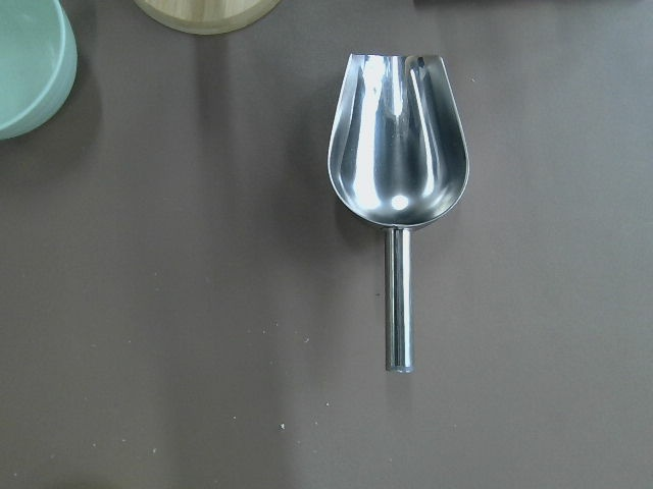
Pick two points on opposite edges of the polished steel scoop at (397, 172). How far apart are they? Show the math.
Physical span ≈ 23.4 cm
Opposite edges: (392, 370), (401, 56)
Span in pixels = √((401 - 392)² + (370 - 56)²) = 314 px
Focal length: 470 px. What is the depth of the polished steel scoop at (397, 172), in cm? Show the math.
Distance = focal length · physical span / span in pixels = 470 · 23.4 / 314 = 35.0 cm
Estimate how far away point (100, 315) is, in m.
0.361
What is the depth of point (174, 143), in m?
0.371
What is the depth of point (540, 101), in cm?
37.0
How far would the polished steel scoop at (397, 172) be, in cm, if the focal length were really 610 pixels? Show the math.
Distance = focal length · physical span / span in pixels = 610 · 23.4 / 314 = 45.5 cm
